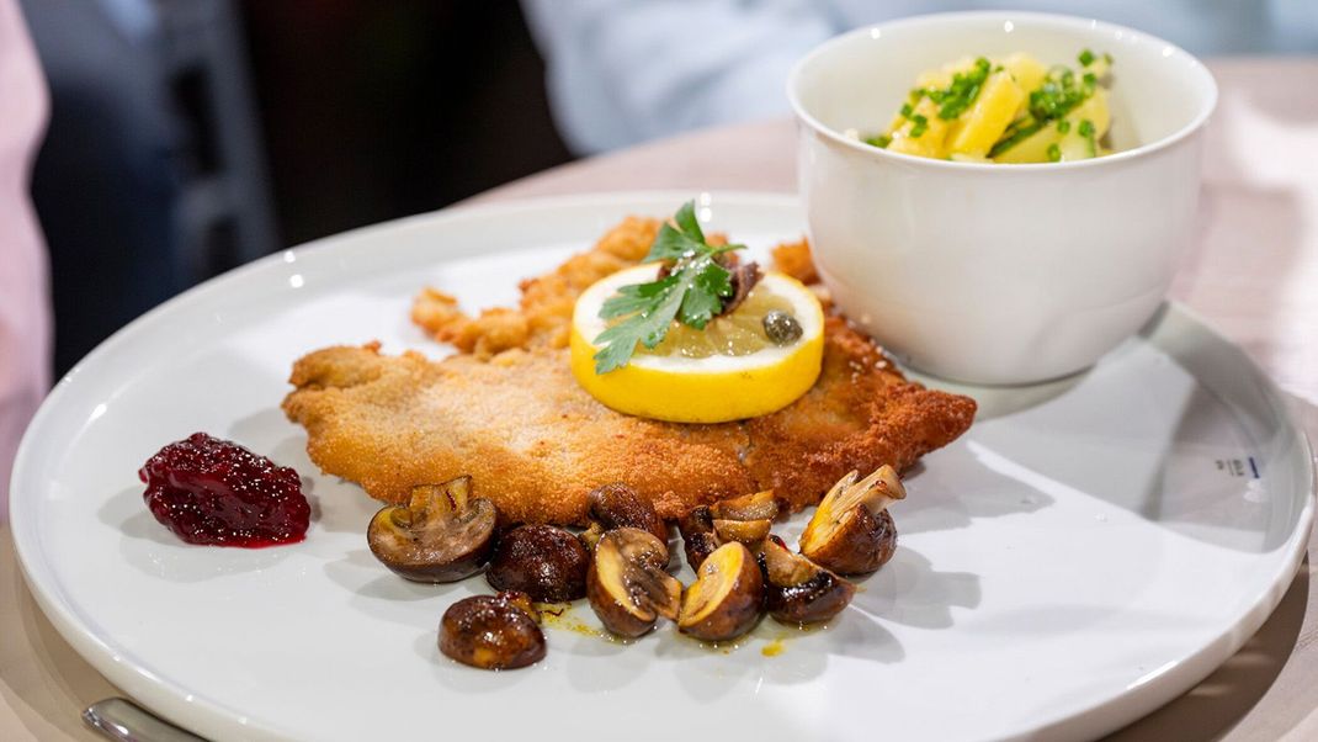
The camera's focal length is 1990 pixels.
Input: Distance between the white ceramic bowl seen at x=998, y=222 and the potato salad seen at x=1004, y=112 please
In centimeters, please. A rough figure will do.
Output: 4 centimeters.
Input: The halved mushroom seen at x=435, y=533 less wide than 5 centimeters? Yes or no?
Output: Yes.
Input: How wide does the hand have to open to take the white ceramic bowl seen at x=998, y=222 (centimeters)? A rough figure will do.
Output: 10 centimeters.
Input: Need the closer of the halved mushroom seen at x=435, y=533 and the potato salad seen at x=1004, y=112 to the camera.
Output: The halved mushroom.
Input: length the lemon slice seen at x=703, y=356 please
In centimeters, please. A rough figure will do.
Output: 6 centimeters.
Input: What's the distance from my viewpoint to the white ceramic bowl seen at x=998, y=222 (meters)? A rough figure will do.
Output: 0.49 meters.
